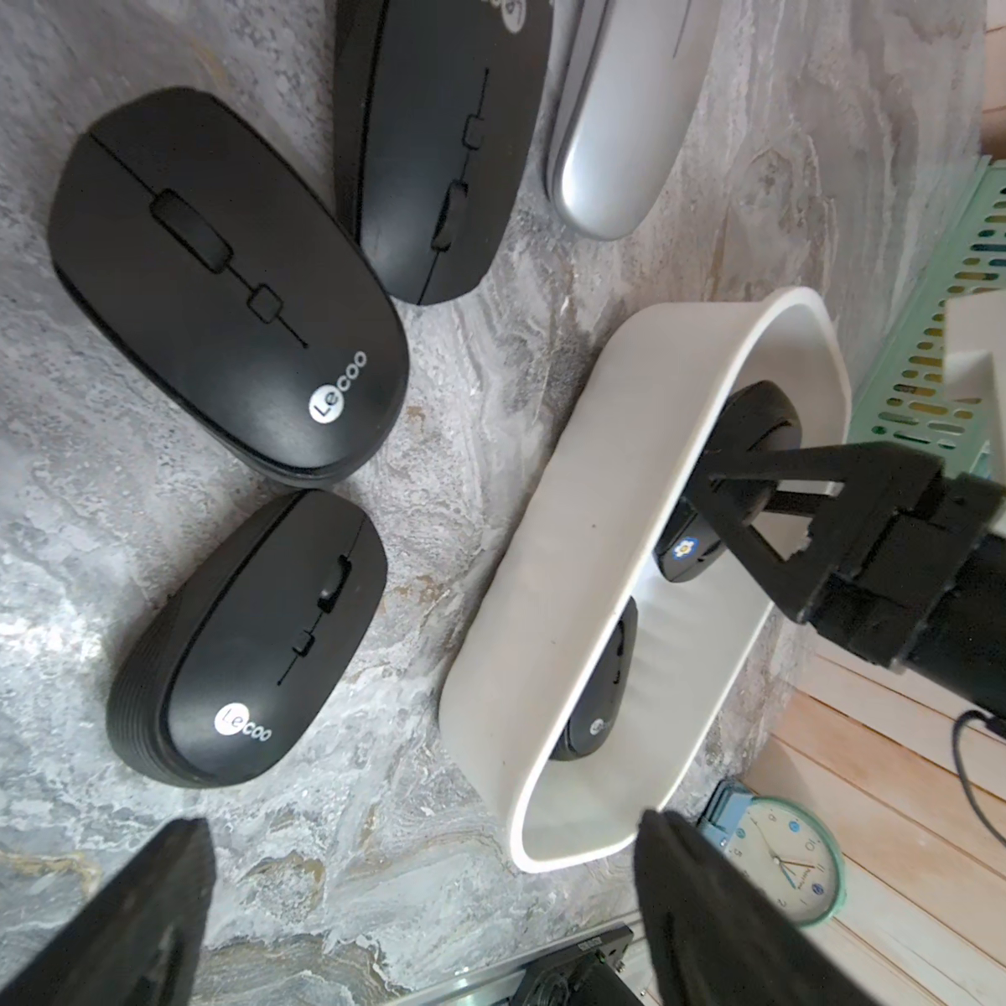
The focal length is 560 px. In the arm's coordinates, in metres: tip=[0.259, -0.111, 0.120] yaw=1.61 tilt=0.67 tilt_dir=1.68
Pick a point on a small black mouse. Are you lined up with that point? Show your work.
Small black mouse: pixel (239, 658)
Spot straight below the gripper: (235, 605)
Offset right in the image ~ -0.002 m
Offset up in the image ~ -0.013 m
Image right, in the arm's axes = (cos(yaw), sin(yaw)) = (cos(1.61), sin(1.61)) = (-0.039, 0.999)
Image up, in the arm's axes = (-sin(yaw), cos(yaw)) = (-0.999, -0.039)
Move = offset right * image right + offset up * image up = -0.002 * (-0.039, 0.999) + (-0.013) * (-0.999, -0.039) = (0.013, -0.001) m
Goal = tip + move = (0.259, -0.111) + (0.013, -0.001) = (0.272, -0.112) m
Distance to move = sqrt(0.013**2 + (-0.001)**2) = 0.013 m
Lined up (within 0.02 m)? 0.013 < 0.02, so yes
